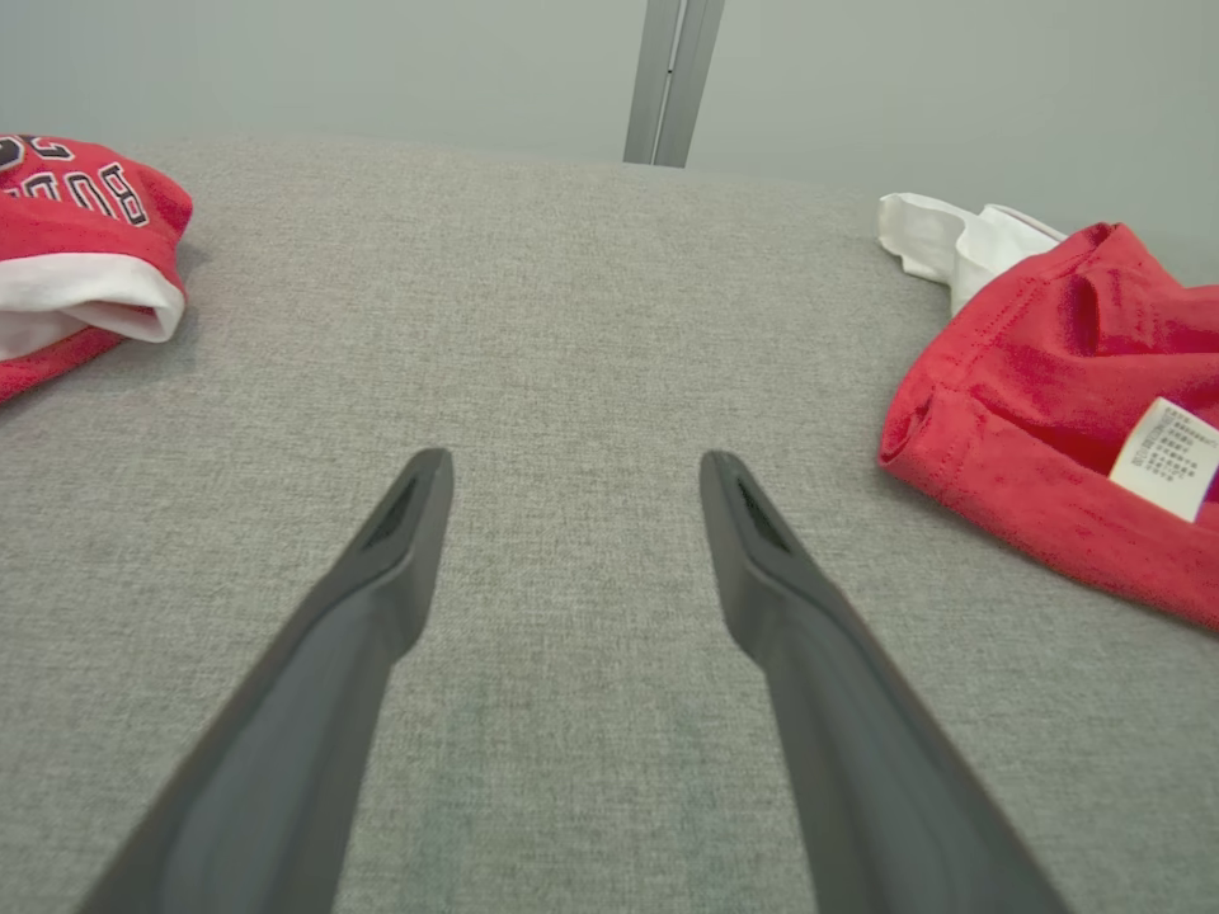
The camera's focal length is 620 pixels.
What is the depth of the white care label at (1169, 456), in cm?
17.8
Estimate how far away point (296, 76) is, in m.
0.651
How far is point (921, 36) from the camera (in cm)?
62.3
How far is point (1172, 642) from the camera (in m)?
0.170
